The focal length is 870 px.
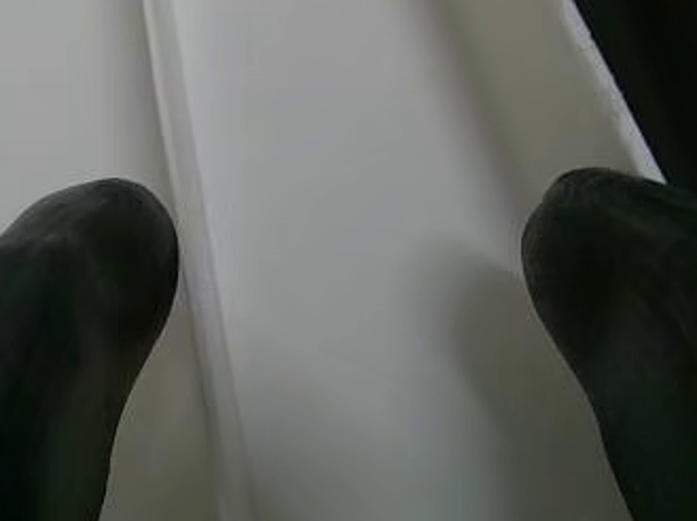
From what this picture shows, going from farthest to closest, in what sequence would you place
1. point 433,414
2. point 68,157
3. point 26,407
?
point 68,157 → point 433,414 → point 26,407

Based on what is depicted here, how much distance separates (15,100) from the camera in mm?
143

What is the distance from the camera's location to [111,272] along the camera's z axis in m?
0.084

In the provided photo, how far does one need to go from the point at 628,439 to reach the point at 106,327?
0.048m

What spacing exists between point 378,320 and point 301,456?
0.021 meters

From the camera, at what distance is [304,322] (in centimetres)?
11.6

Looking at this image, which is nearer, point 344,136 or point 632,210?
point 632,210

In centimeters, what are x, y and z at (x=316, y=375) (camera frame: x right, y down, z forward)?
(-0.4, 1.4, 11.1)

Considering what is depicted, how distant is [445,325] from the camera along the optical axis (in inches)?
4.49

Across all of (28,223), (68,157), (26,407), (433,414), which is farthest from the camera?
(68,157)

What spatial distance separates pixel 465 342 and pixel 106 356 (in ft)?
0.161

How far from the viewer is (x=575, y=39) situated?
12.5 centimetres

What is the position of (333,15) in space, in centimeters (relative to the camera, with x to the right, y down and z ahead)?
(-0.2, -4.2, 14.4)

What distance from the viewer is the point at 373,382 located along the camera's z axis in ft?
0.364

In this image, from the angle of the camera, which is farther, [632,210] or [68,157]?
[68,157]

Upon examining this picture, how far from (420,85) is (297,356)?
0.048 metres

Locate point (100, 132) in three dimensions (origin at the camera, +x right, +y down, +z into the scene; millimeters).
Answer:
(-41, -21, 138)

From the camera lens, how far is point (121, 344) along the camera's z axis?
0.086m

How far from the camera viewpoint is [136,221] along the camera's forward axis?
0.092 m

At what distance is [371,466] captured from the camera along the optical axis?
10.5 centimetres

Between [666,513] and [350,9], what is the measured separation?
0.317 feet

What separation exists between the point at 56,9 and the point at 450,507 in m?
0.110

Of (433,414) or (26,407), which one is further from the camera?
(433,414)
